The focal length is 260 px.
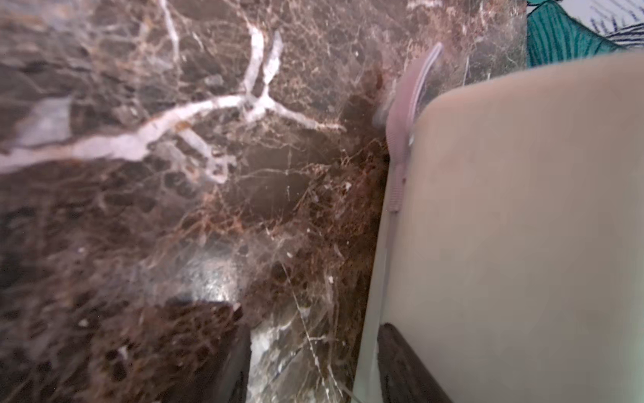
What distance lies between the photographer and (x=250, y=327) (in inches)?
3.94

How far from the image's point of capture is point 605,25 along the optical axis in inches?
13.04

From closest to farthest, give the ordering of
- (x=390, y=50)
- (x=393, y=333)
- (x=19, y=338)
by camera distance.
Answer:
(x=19, y=338) < (x=393, y=333) < (x=390, y=50)

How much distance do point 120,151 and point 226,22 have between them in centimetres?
5.1

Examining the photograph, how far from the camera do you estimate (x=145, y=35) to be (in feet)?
0.224

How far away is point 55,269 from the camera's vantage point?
61 mm

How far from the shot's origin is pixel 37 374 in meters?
0.061

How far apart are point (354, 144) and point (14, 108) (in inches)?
4.50

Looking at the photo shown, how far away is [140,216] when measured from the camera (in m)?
0.072

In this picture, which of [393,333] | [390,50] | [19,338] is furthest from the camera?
[390,50]

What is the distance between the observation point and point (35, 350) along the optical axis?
0.061 meters

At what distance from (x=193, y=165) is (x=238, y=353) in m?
0.057

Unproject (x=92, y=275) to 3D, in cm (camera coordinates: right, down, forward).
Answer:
(-6.1, 1.8, 6.6)

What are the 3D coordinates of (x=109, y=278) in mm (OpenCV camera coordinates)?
(-58, 20, 69)

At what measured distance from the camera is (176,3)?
0.072 meters

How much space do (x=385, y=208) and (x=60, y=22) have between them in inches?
5.47

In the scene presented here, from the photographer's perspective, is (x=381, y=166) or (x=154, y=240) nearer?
(x=154, y=240)

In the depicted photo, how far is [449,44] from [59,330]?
0.822 ft

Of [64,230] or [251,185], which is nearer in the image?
[64,230]

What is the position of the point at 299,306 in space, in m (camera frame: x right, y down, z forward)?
(-0.010, 0.043, 0.116)

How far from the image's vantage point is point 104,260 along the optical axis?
6.8 cm

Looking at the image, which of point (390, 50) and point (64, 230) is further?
point (390, 50)
